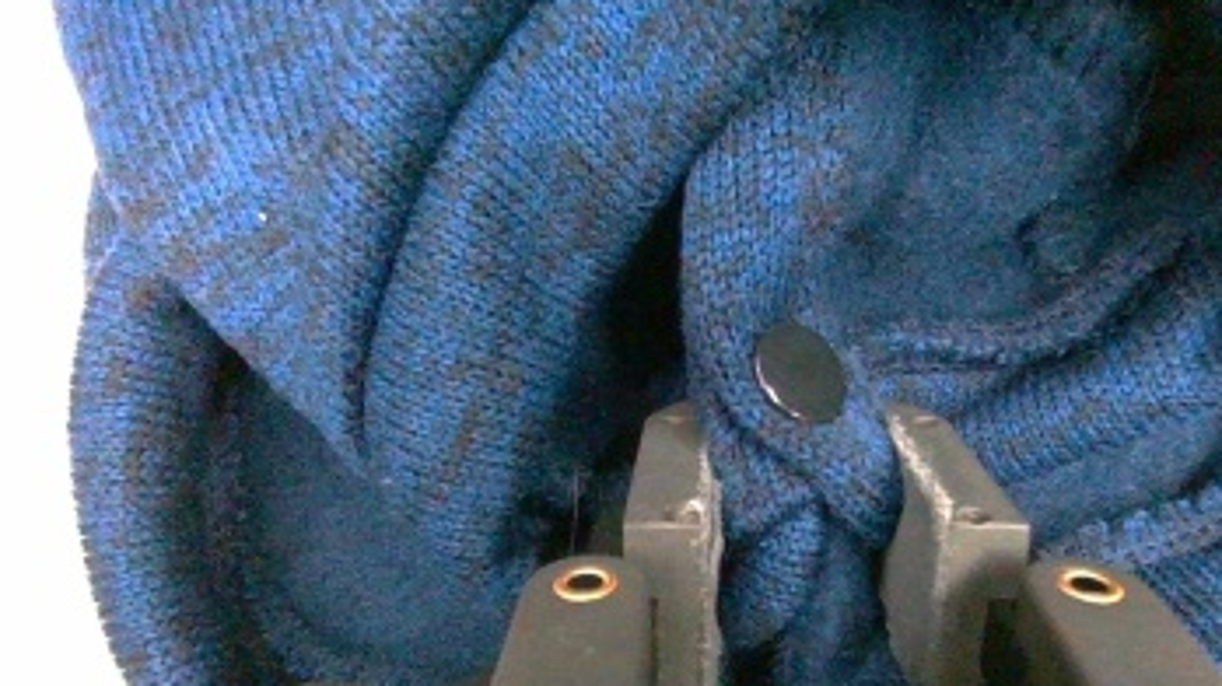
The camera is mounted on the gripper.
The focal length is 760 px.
Q: With the gripper fingers opening to 1 in, is the small black round stud too wide to fit between them? Yes or no?
A: No.
Q: The small black round stud doesn't move. Which way, right or left, does the hat need to travel in the image to reach it?
A: Right.
Q: To head to the small black round stud, should the hat move down or up in the image?
A: Down.
